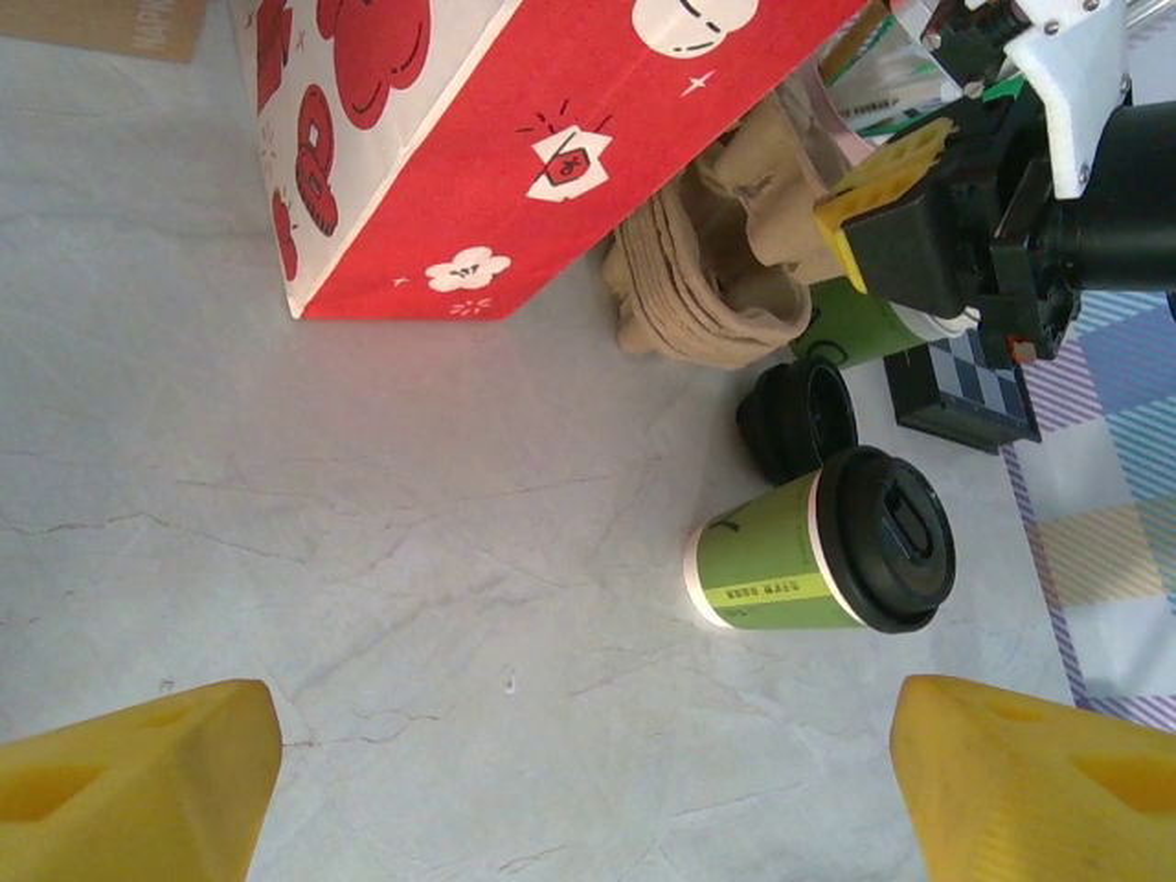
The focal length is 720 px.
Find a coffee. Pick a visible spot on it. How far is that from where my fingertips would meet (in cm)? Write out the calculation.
Where the fingertips would meet: at (583, 716), depth ≈ 9.3 cm
Coffee: at (827, 546), depth ≈ 31.6 cm
Ahead = object depth - fingertip depth = 31.6 - 9.3 = 22.3 cm
Right of the fingertips ≈ 10.9 cm
Down from the fingertips ≈ 1.0 cm
Straight-line distance = √(ahead² + right² + down²) = √(22.3² + 10.9² + 1.0²) = 24.8 cm
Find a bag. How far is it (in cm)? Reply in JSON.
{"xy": [421, 127], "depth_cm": 21.5}
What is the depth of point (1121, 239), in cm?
21.2
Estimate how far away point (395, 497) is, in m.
0.316
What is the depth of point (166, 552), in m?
0.256
